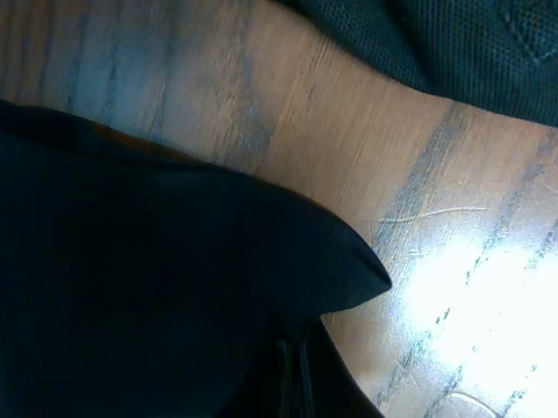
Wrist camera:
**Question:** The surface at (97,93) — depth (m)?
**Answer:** 0.093 m

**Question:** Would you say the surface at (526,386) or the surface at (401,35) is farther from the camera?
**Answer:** the surface at (526,386)

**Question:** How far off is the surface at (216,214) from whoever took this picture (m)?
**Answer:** 0.092 m

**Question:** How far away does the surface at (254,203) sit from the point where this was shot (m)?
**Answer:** 0.091 m

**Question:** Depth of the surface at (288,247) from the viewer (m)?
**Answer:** 0.092 m

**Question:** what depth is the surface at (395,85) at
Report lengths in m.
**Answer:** 0.087 m

